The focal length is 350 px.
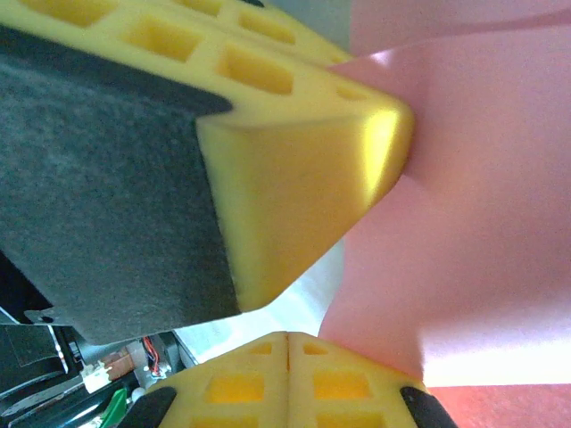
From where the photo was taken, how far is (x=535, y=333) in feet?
0.190

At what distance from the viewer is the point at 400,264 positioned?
0.076 meters

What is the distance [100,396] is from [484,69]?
0.800m

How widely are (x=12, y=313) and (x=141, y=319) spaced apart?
3.1 centimetres

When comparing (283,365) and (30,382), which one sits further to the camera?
(30,382)

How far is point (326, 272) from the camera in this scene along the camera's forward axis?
98 millimetres

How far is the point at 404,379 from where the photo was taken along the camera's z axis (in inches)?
2.61

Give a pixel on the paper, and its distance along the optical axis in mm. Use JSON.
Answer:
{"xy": [464, 223], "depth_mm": 62}

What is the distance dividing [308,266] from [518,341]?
0.039 metres

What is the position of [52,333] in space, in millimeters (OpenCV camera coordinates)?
(-207, 103, 307)

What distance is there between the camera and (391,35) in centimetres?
6.1

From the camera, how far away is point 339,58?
0.215ft

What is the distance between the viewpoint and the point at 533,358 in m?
0.060

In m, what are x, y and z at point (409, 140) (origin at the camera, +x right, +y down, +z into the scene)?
(0.022, -0.014, 0.063)

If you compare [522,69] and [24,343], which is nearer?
[522,69]

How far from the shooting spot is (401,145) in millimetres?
62

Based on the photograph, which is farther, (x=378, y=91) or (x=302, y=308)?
(x=302, y=308)

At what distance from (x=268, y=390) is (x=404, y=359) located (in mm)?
38
